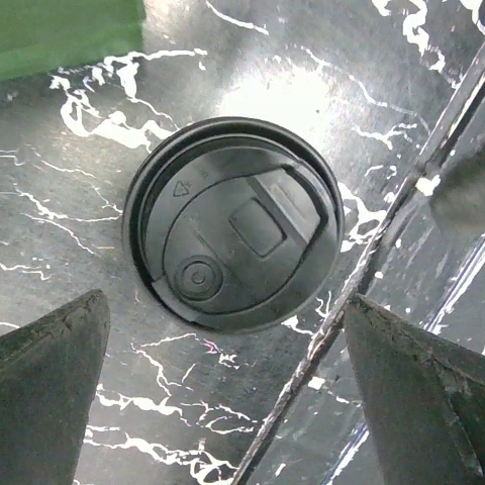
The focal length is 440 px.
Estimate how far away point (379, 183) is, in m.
0.30
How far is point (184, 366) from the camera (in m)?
0.30
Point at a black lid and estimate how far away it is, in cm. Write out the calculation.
Pixel: (235, 217)
Endpoints: (146, 159), (320, 286)
Span in pixels = √((320 - 146)² + (286 - 159)²) = 215 px
Real span ≈ 8.2 cm
Depth = focal length · real span / span in pixels = 440 · 8.2 / 215 = 16.8 cm
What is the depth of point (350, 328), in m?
0.14
